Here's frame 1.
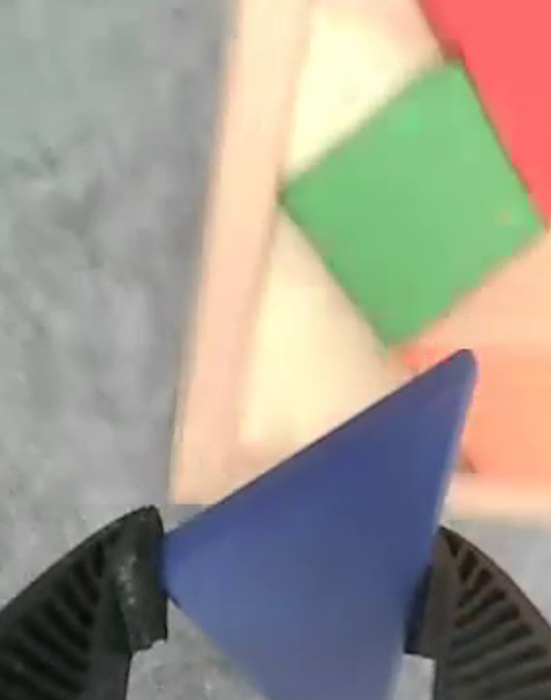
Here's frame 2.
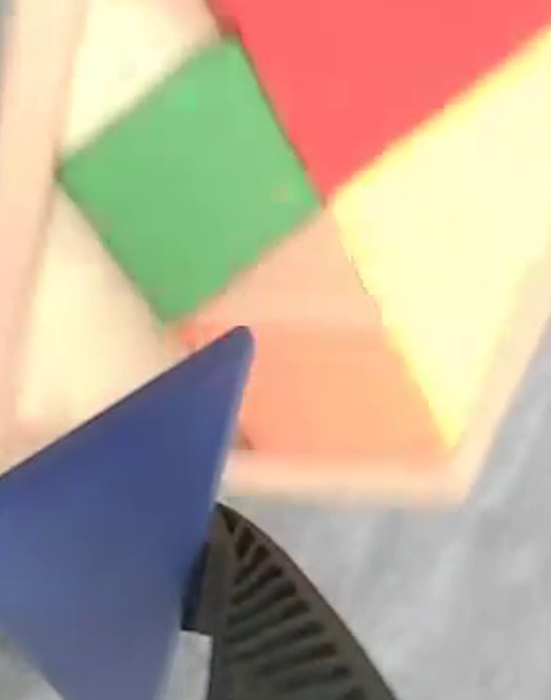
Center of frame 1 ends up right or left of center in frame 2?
left
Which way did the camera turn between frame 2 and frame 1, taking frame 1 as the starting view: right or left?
right
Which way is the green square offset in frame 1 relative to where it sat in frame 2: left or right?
right
